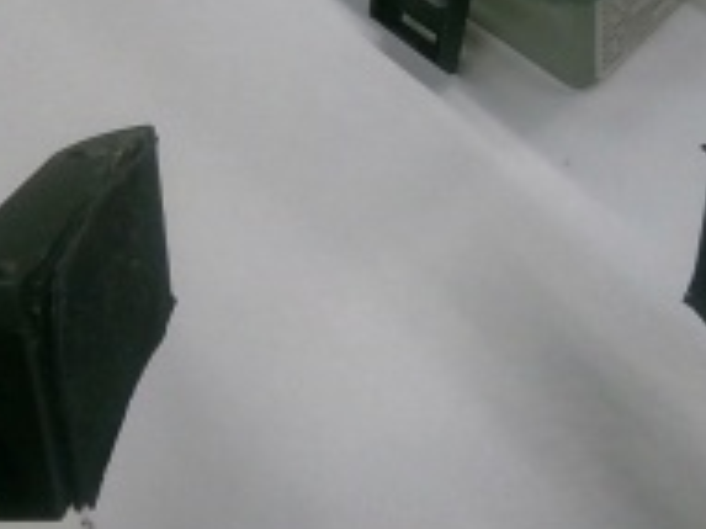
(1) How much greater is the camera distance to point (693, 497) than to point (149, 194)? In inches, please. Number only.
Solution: 1.6
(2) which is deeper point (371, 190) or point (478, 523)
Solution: point (371, 190)
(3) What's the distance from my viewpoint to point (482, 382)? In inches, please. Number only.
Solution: 6.0
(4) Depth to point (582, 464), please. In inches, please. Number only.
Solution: 5.5
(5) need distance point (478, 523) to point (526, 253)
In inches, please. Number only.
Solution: 2.0
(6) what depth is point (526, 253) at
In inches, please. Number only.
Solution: 6.3
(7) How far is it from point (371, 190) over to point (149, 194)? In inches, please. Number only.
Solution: 3.4
